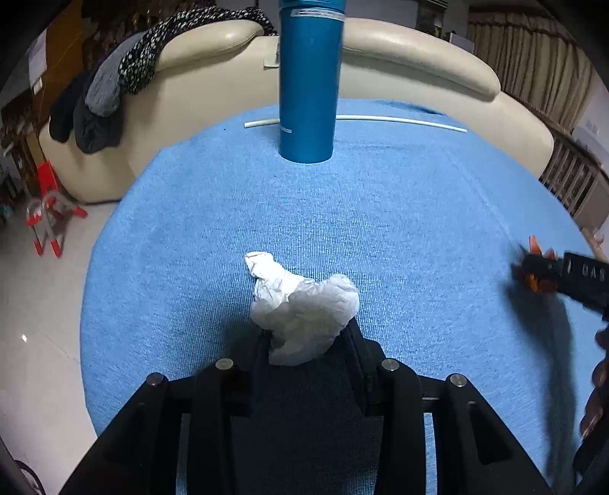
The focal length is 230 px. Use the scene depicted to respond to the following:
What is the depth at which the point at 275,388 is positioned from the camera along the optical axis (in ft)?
0.358

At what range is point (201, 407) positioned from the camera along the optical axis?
0.054 m

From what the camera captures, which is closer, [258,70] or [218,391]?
[218,391]

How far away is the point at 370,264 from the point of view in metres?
0.161

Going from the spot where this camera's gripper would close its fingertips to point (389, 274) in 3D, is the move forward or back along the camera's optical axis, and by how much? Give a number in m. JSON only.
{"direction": "forward", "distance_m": 0.025}

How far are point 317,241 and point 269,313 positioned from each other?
0.281 ft

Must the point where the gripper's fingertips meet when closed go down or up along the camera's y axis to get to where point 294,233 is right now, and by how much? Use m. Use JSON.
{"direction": "up", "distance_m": 0.056}

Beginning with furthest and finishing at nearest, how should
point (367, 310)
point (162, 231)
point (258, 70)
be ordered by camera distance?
point (258, 70) > point (162, 231) > point (367, 310)

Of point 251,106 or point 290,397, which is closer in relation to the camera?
point 290,397

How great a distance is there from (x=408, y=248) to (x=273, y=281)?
0.383ft

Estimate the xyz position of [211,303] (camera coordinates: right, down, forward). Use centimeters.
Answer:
(-5.7, 2.6, 13.6)

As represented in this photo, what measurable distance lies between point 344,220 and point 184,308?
13.7cm

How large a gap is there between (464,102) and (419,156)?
42.6 centimetres

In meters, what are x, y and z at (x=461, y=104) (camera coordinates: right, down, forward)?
(0.438, -0.438, 0.428)

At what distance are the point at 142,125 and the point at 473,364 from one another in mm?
991

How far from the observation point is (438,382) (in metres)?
0.068

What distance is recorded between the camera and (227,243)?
0.166 meters

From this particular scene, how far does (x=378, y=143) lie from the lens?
296 mm

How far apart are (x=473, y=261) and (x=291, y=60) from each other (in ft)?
0.802

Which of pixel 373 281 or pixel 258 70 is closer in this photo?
pixel 373 281

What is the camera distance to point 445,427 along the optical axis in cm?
4.8

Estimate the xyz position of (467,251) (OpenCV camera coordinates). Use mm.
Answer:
(148, -9, 174)

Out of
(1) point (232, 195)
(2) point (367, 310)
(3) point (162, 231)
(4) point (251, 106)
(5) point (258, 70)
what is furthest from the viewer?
(4) point (251, 106)

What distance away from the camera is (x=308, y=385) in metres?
0.111

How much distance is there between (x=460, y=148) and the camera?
1.125 feet

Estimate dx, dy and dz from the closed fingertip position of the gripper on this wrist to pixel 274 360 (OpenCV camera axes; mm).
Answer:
(-13, 11, -30)

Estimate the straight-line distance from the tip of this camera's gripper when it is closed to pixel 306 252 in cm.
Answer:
5.4
